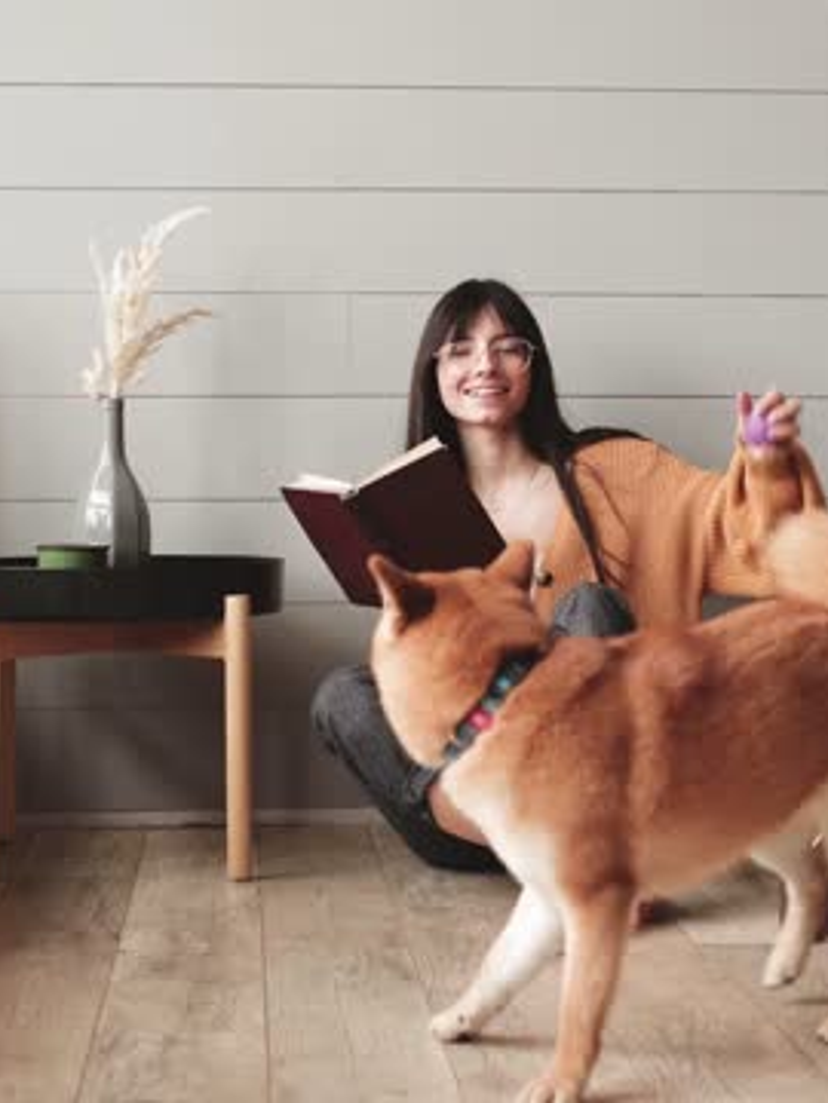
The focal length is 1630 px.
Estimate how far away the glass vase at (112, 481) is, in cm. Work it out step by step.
Edges: (102, 397), (138, 564)
Physical size ≈ 25.3 cm
Size in the image = √((138 - 102)² + (564 - 397)²) = 171 px
Distance from the camera = focal length · physical size / size in the image = 1630 · 25.3 / 171 = 241.2 cm
